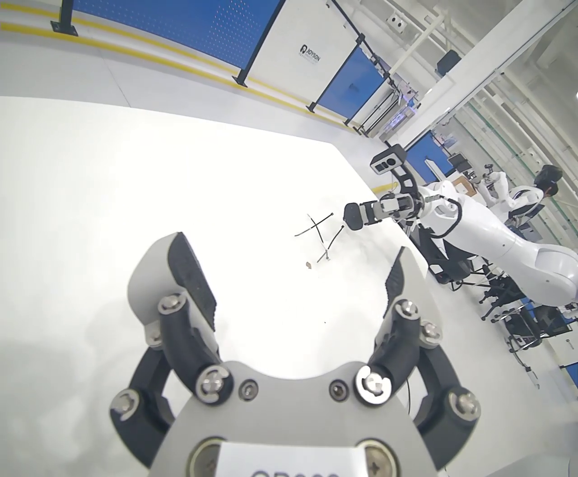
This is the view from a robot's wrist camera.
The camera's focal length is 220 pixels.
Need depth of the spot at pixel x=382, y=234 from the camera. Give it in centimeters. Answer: It's roughly 64.8 cm from the lens.
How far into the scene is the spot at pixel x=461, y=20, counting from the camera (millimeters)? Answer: Estimated at 3343 mm.
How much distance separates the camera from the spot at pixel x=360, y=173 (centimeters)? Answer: Roughly 274.1 cm from the viewpoint.
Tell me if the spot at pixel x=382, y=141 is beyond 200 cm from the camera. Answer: Yes
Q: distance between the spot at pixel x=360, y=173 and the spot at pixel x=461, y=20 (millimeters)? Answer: That's roughly 3798 mm.
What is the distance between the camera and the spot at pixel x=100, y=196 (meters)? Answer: Around 0.232 m.
